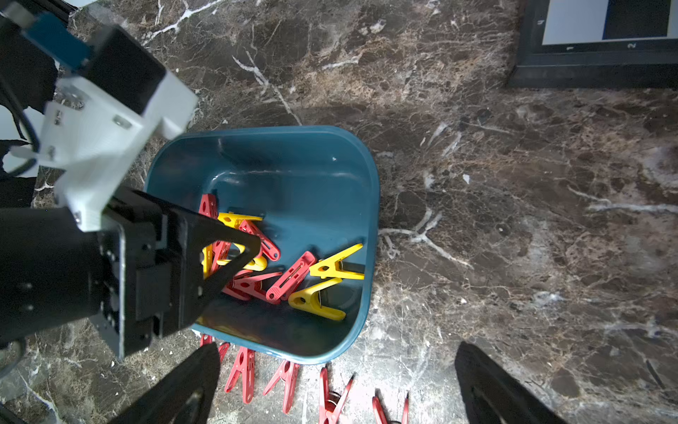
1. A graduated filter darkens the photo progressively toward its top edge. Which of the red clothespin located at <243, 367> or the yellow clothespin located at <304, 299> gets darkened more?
The yellow clothespin
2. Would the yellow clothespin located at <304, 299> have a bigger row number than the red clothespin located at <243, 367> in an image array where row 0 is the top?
No
